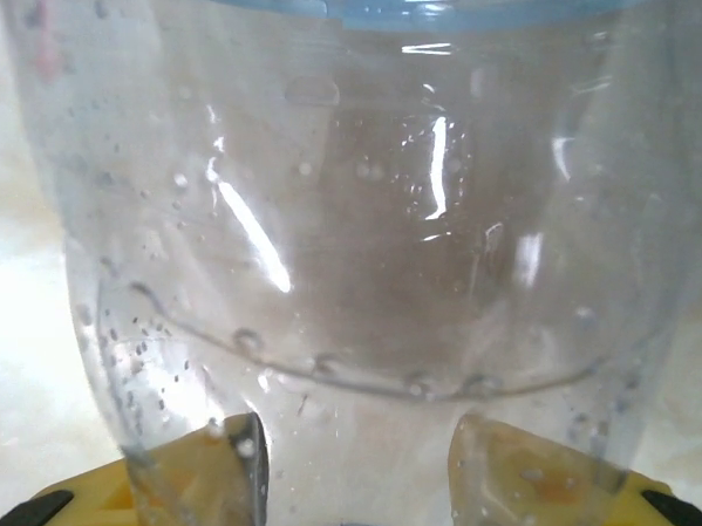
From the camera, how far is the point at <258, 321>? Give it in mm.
About 133 mm from the camera.

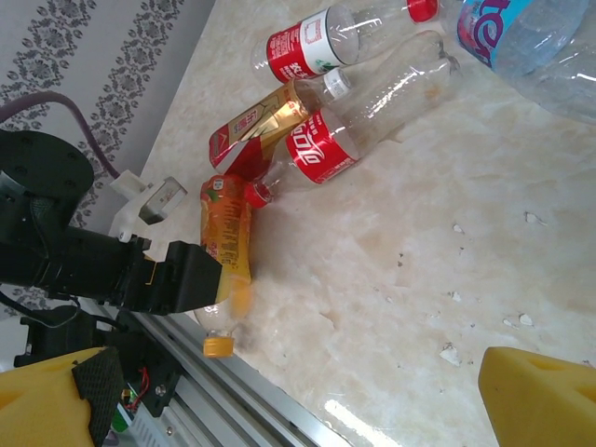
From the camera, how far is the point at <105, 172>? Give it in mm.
About 725 mm from the camera.

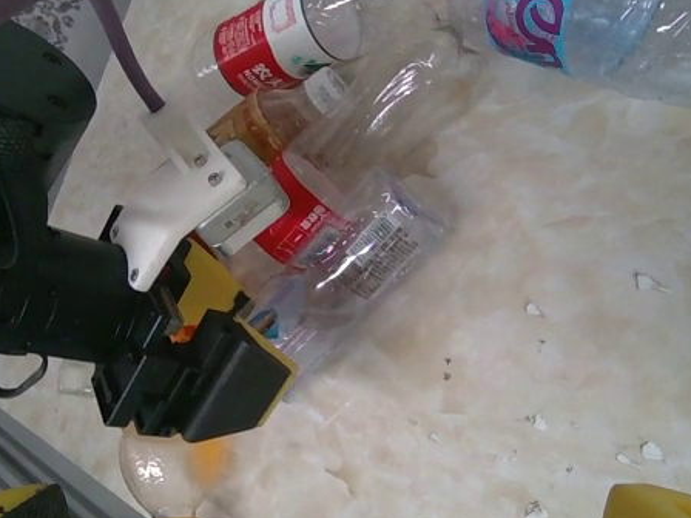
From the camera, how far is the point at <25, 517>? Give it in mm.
About 79 mm from the camera.

